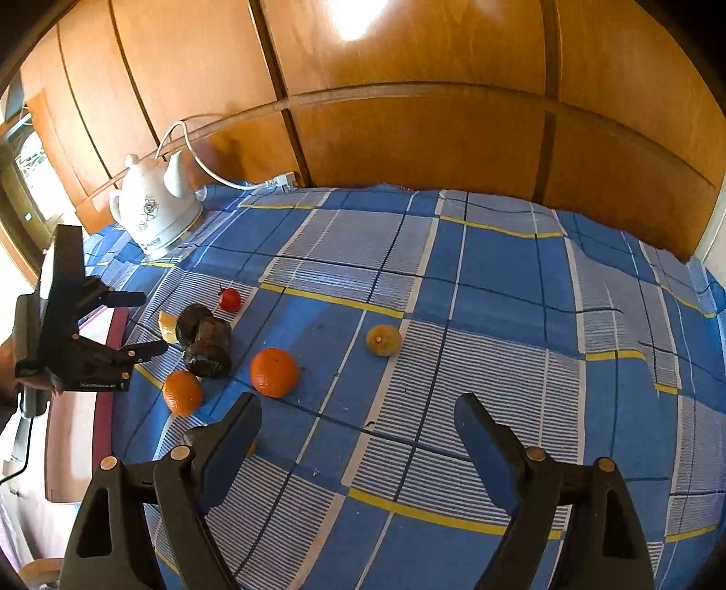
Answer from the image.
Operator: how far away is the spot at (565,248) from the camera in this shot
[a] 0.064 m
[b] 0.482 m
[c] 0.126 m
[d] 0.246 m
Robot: d
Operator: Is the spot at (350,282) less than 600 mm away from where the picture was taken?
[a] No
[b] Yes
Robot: b
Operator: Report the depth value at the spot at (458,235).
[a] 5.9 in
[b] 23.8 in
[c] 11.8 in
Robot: c
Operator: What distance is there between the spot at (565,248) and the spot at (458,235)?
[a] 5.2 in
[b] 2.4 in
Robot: a
